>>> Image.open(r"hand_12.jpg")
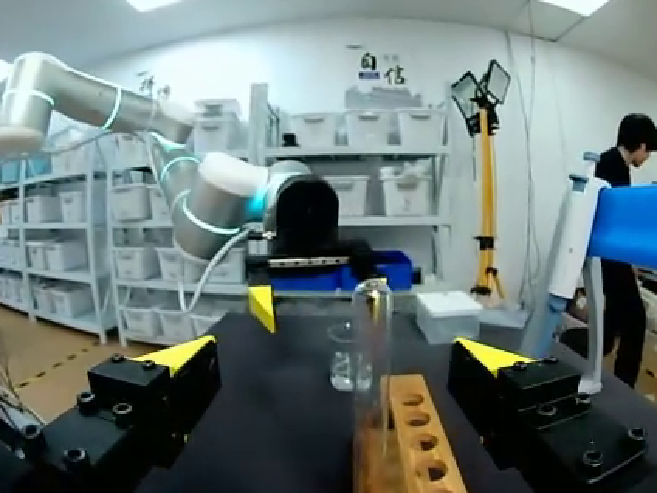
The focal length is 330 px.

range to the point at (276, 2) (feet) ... 6.6
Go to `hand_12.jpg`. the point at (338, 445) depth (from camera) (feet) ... 1.0
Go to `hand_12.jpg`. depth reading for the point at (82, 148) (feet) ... 6.5
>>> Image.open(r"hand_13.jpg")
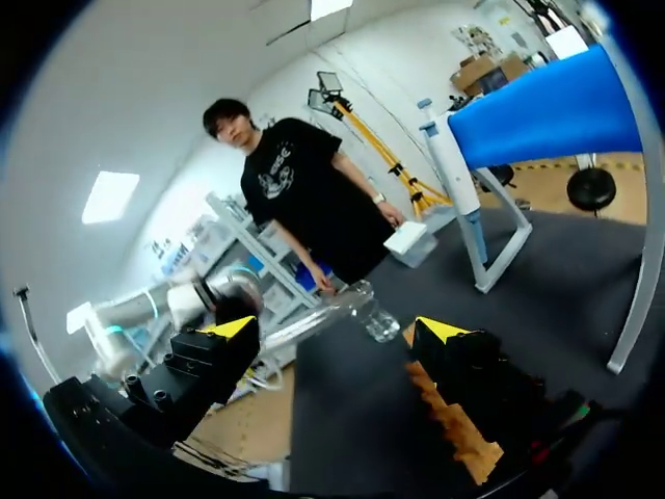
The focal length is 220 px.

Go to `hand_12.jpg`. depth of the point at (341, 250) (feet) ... 1.2
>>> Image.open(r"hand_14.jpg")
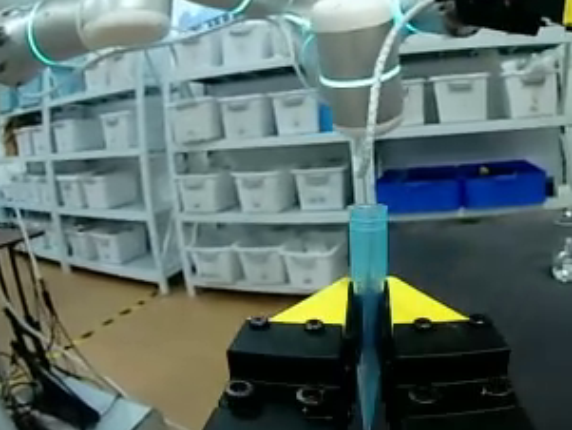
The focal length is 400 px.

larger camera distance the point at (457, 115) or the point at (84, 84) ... point at (84, 84)
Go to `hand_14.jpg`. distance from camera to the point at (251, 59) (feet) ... 7.0
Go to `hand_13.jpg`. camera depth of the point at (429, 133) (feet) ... 0.7
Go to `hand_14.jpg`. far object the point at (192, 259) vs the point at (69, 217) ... point at (69, 217)
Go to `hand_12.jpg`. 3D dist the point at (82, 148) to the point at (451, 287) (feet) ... 9.5
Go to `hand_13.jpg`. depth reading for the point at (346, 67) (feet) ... 6.8
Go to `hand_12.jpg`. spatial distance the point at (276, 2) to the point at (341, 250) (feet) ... 8.3
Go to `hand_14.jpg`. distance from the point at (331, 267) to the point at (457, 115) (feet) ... 3.4
